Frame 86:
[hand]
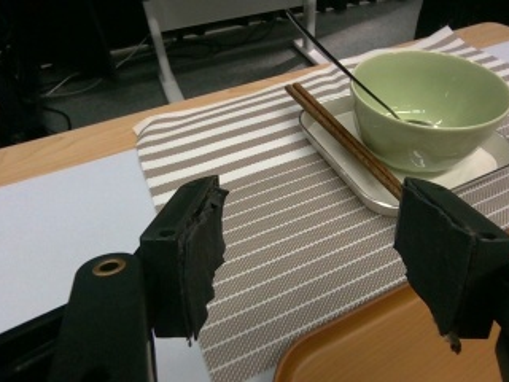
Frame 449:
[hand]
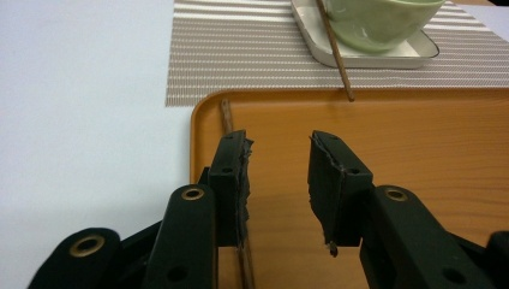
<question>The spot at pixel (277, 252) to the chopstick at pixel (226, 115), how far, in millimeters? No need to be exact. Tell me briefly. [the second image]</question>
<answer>Around 107 millimeters, point to point.</answer>
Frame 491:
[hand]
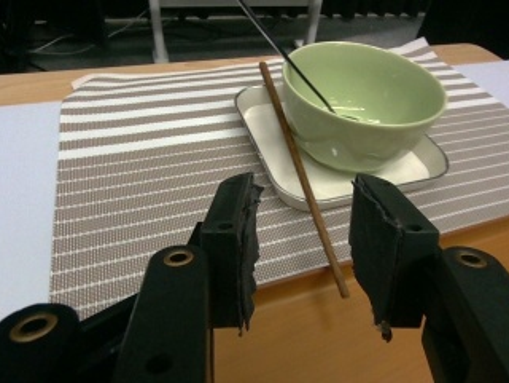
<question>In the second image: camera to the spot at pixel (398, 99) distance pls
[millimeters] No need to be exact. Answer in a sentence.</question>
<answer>That's 243 millimeters.</answer>
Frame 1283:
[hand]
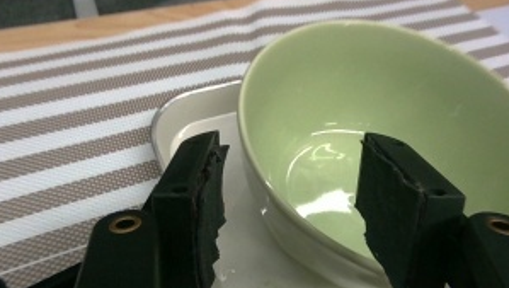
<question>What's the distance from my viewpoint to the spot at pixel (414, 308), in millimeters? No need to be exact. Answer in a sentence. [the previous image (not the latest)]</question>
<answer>That's 78 millimeters.</answer>
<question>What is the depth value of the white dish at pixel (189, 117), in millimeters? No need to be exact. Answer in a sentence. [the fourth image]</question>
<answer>I'd estimate 202 millimeters.</answer>
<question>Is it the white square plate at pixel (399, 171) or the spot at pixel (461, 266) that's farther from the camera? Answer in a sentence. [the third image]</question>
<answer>The white square plate at pixel (399, 171) is further.</answer>
